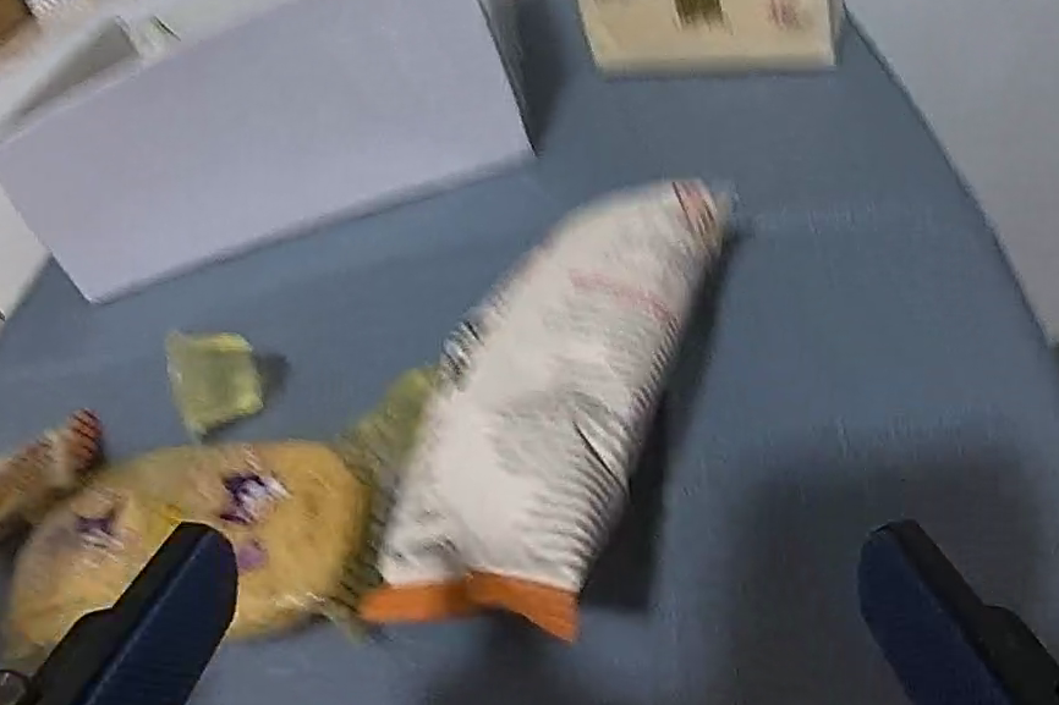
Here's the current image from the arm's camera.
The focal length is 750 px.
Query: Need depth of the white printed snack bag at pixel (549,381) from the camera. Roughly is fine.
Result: 18 cm
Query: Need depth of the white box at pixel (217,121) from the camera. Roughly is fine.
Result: 33 cm
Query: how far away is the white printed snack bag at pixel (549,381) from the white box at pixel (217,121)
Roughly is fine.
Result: 24 cm
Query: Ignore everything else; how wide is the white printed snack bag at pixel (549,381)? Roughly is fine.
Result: 6 cm
